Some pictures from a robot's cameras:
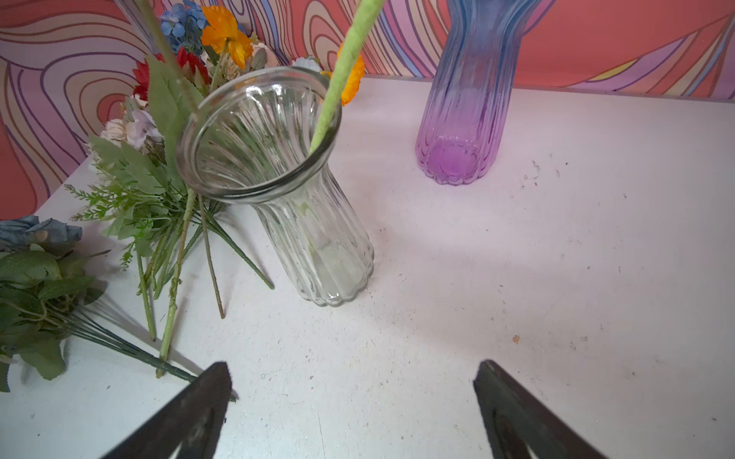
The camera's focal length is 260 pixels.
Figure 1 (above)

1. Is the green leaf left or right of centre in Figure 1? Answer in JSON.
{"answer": "left"}
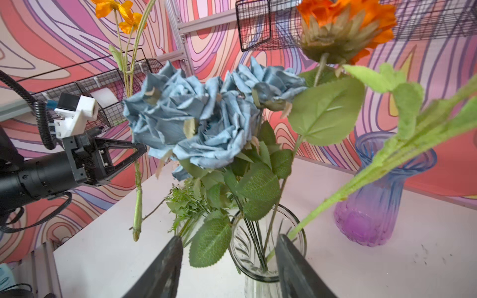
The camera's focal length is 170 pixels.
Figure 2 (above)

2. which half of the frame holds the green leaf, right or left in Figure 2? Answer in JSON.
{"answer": "right"}
